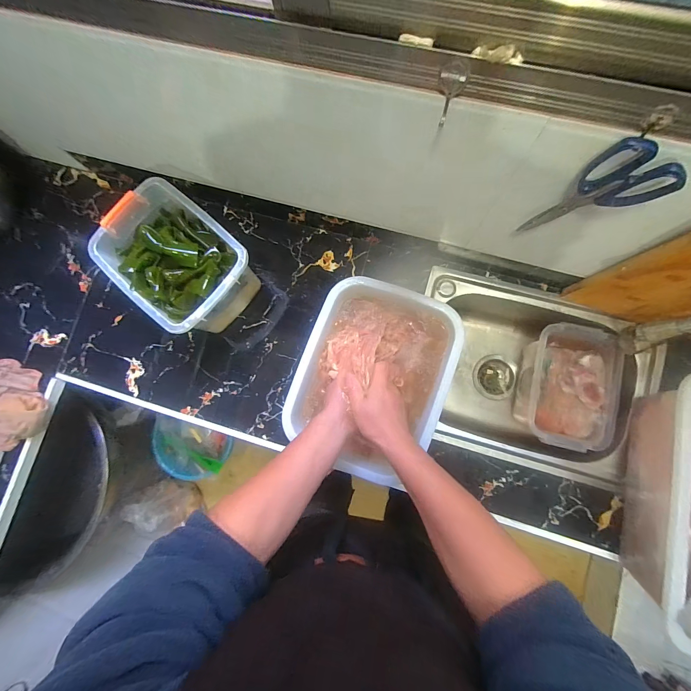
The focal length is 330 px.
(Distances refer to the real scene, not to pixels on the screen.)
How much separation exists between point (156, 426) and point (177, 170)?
0.82m

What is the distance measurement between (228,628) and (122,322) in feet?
2.06

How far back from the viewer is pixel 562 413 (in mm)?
657

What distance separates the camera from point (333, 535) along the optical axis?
475 millimetres

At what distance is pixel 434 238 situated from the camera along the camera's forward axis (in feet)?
1.85

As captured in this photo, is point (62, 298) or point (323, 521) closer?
point (323, 521)

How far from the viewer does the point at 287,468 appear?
1.358 ft

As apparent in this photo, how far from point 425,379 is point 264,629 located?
0.41 metres

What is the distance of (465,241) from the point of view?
0.57 meters

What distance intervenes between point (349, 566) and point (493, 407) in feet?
1.76

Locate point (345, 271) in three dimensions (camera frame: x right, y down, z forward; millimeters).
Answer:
(1, -155, 682)

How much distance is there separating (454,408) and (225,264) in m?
0.60

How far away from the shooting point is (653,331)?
393 millimetres

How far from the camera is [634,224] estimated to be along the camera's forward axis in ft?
1.35

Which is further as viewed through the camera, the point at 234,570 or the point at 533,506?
the point at 533,506

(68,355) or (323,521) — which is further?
(68,355)

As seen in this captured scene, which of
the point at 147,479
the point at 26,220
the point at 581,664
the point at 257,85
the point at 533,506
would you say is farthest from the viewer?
the point at 147,479

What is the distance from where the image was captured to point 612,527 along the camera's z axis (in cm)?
57.1

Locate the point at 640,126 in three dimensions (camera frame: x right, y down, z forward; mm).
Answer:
(262, -195, 290)

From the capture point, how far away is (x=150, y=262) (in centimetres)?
53.9

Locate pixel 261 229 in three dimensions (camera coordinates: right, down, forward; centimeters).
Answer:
(-17.9, -24.8, 69.5)

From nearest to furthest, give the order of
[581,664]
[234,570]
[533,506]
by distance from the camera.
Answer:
[581,664] < [234,570] < [533,506]

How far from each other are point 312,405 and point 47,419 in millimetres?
540
